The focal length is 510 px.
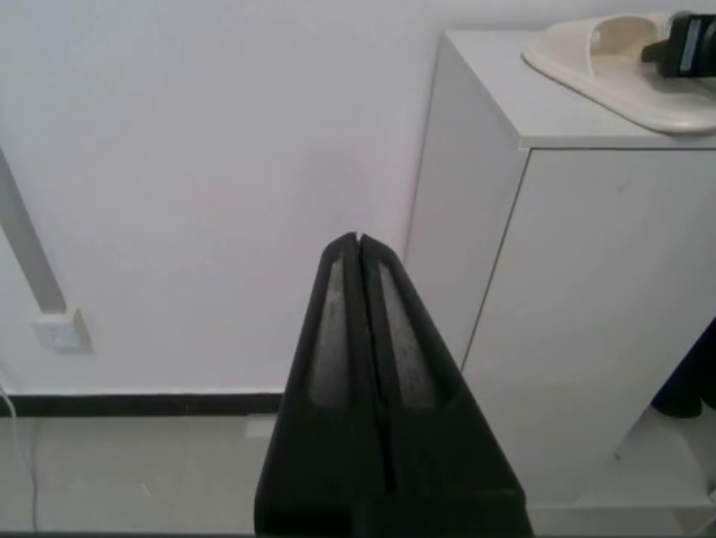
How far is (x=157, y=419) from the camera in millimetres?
1074

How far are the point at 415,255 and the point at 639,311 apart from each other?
0.308 metres

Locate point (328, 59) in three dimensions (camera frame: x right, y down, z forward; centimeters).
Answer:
(-3.8, -25.8, 62.9)

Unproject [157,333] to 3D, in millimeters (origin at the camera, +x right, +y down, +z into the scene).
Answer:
(-376, 121, 921)

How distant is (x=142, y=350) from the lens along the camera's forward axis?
94.7 cm

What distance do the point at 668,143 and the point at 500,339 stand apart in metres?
0.230

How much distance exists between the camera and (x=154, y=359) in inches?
38.08

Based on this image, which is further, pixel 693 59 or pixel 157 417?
pixel 157 417

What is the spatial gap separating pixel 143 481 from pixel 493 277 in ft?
2.810

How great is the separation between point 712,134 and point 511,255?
171 mm

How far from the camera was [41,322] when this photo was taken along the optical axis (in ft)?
2.754

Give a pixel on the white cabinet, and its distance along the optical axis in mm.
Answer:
[567,299], 508 mm

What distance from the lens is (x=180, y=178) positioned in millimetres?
712

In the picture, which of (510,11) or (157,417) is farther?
(157,417)

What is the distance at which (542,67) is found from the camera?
49.8 cm

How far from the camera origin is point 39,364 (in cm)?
95.2

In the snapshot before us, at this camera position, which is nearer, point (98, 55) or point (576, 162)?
point (576, 162)

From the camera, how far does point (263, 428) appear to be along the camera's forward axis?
1053mm
